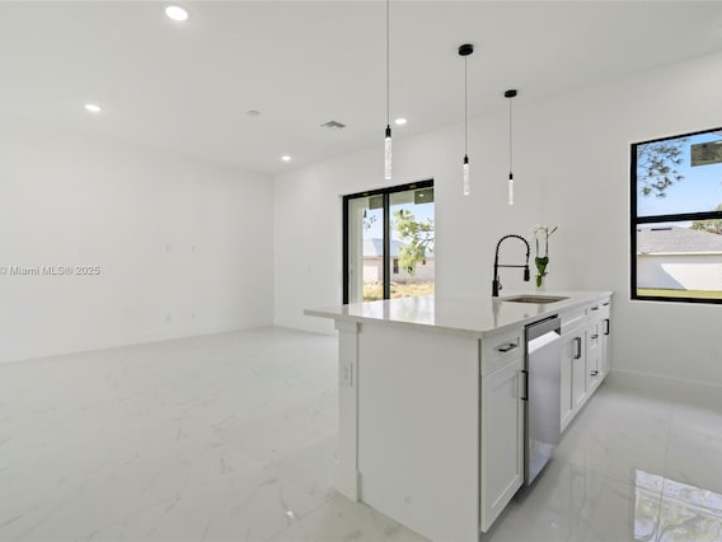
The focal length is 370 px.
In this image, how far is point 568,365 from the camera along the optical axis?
8.10 ft

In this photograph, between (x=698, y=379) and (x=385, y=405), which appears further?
(x=698, y=379)

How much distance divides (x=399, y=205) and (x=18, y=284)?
5022mm

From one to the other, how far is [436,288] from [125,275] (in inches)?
173

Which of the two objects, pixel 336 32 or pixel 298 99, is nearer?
pixel 336 32

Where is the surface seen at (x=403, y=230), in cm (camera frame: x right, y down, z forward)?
(61, -58, 544)

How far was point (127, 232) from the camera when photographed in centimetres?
524

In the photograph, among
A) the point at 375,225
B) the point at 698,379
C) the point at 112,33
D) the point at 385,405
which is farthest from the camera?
the point at 375,225

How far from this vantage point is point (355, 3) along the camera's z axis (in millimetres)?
2472

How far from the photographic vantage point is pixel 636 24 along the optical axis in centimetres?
279

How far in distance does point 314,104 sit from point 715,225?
12.6ft

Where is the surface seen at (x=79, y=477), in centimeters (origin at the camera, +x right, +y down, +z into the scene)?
(-154, 113, 195)

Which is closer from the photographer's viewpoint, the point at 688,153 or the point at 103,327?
the point at 688,153

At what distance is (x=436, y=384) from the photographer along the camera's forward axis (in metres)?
1.55

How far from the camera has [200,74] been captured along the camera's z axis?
3293 mm

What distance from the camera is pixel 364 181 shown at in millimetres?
5622

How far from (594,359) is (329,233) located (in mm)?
4082

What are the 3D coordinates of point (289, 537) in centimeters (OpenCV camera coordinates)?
(-31, 114, 157)

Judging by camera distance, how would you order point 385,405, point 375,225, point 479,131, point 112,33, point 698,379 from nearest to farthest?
point 385,405 < point 112,33 < point 698,379 < point 479,131 < point 375,225

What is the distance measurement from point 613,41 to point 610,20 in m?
0.30

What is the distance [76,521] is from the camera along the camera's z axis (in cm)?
162

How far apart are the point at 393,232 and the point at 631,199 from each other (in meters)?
2.85

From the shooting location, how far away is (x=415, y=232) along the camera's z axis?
530 cm
